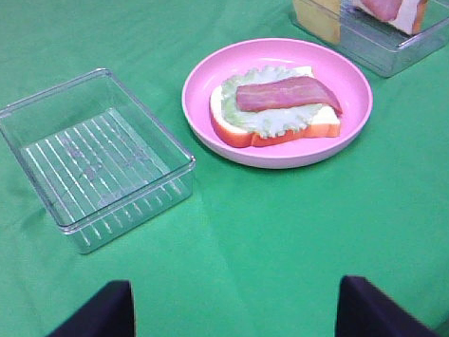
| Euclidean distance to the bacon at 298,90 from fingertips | 43 cm. |
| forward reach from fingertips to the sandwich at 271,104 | 41 cm. |
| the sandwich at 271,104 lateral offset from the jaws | 5 cm right. |
